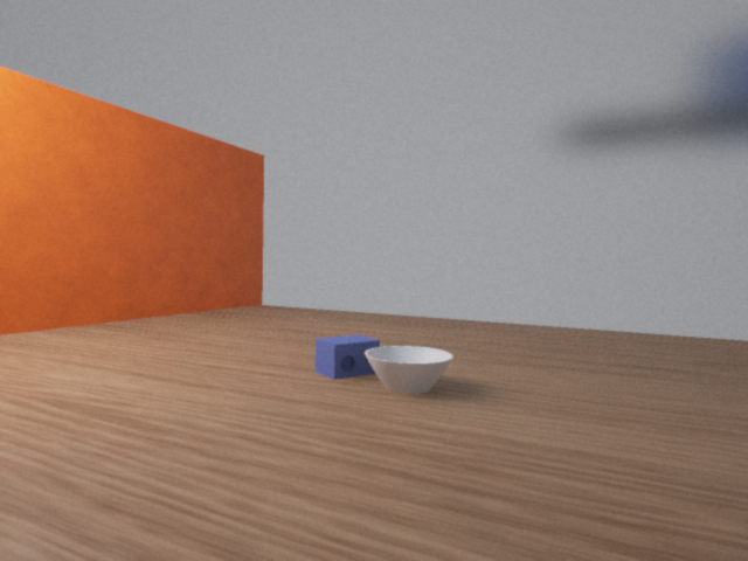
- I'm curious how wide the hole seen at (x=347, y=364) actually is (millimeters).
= 21
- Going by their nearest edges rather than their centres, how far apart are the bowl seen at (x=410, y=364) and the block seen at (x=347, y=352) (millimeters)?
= 22
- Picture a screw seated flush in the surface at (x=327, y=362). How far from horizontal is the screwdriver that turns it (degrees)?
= 0
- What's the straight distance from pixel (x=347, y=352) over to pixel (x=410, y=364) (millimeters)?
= 111
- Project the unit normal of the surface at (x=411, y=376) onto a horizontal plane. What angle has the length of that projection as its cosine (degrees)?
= 33
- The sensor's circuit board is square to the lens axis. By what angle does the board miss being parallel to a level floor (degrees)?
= 88
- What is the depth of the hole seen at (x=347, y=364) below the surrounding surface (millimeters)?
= 10
